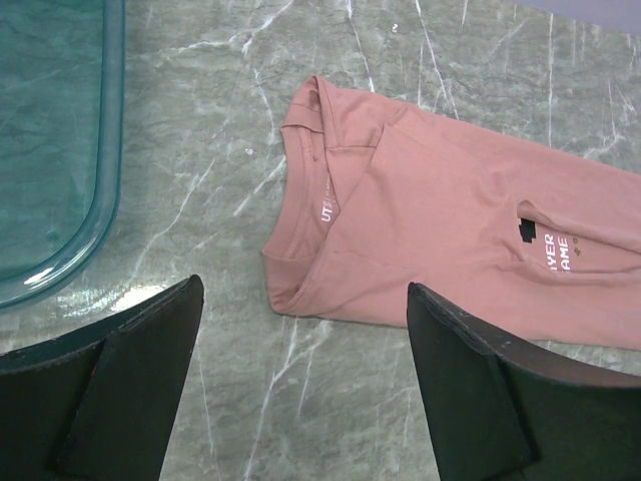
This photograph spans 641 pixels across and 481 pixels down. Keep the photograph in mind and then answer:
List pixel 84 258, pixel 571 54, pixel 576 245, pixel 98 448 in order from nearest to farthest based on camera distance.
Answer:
1. pixel 98 448
2. pixel 84 258
3. pixel 576 245
4. pixel 571 54

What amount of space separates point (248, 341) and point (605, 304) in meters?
0.429

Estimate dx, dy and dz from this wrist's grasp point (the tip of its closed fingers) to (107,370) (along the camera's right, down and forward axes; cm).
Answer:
(-4.0, 1.0, -6.5)

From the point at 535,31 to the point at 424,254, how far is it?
40.8 centimetres

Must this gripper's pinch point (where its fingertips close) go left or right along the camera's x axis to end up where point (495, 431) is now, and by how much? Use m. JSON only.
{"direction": "right", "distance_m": 0.040}

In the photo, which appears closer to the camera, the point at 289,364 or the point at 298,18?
the point at 289,364

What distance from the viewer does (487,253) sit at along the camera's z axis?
1.391 feet

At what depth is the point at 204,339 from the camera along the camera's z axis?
1.065 feet

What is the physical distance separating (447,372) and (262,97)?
0.356 m

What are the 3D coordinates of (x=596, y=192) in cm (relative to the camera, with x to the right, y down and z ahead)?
(36.4, -6.6, 50.9)

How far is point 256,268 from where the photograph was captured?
0.352 metres

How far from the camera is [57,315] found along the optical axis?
0.973 ft

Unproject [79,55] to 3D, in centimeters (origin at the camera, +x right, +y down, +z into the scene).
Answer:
(-21.5, -16.8, 34.8)

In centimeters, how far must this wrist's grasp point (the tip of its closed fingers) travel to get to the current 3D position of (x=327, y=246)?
21.1

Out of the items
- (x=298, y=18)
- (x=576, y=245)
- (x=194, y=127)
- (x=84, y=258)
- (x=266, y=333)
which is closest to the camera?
(x=84, y=258)

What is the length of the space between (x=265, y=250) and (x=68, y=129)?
196mm

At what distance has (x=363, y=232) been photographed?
1.250 feet

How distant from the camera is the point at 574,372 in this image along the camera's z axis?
0.221ft

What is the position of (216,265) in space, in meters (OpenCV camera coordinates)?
(-0.089, 0.019, 0.342)

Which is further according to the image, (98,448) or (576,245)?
(576,245)

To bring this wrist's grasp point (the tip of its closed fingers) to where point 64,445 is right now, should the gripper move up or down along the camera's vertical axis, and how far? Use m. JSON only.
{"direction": "down", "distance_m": 0.019}

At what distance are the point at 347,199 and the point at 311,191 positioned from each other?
0.036 meters

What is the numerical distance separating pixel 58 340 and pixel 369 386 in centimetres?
30.8

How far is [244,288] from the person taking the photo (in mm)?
345

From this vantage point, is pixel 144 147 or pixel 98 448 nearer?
pixel 98 448

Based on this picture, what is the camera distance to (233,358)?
32.8cm

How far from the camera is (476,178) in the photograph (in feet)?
1.444
